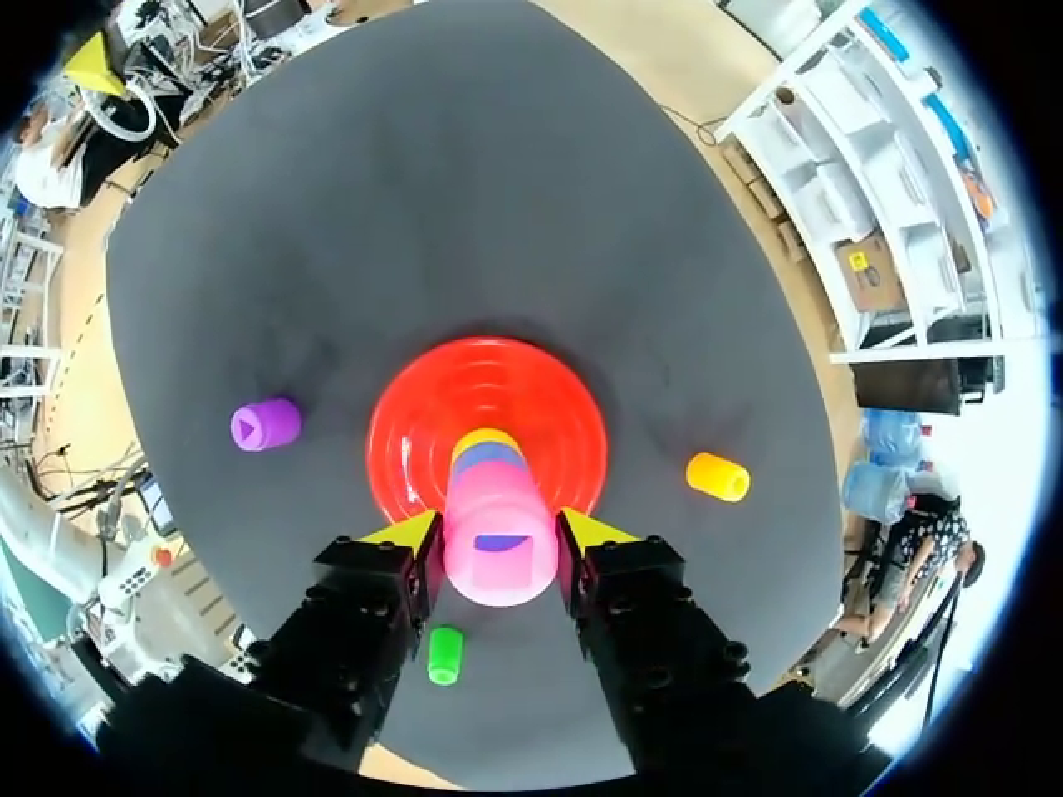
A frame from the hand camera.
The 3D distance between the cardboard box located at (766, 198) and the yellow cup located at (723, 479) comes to 142.2cm.
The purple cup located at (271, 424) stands 5.1cm high.
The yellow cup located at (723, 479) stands 5.4cm high.
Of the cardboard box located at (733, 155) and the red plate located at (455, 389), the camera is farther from the cardboard box.
